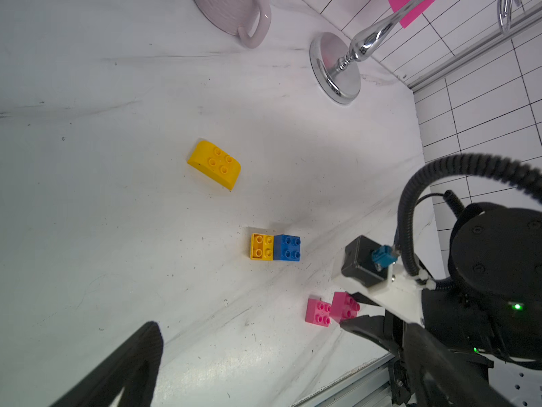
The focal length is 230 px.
which nearer point x=335, y=379 or point x=394, y=68 = point x=335, y=379
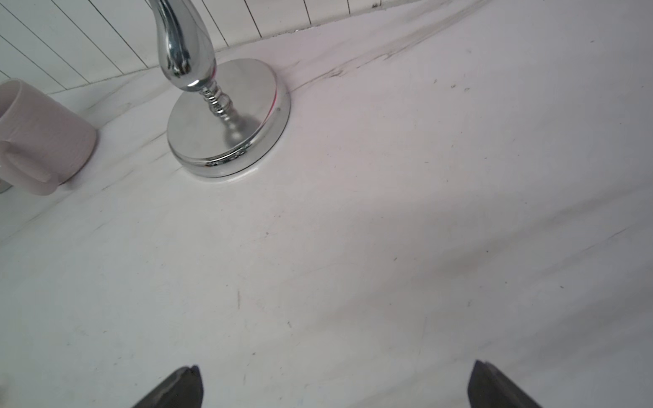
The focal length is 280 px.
which nearer point x=180, y=82 or point x=348, y=94 = point x=180, y=82
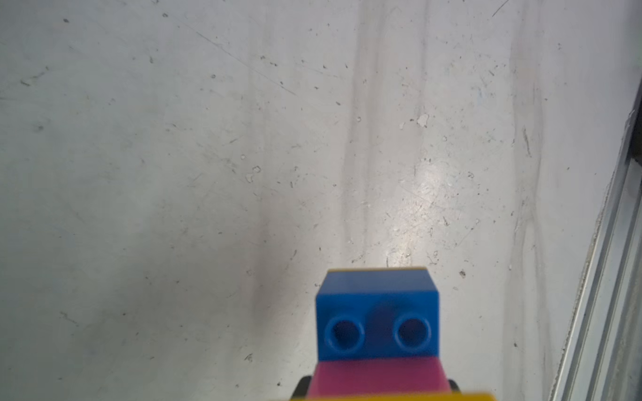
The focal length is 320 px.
which nearer point x=506, y=42 or point x=180, y=289 = point x=180, y=289
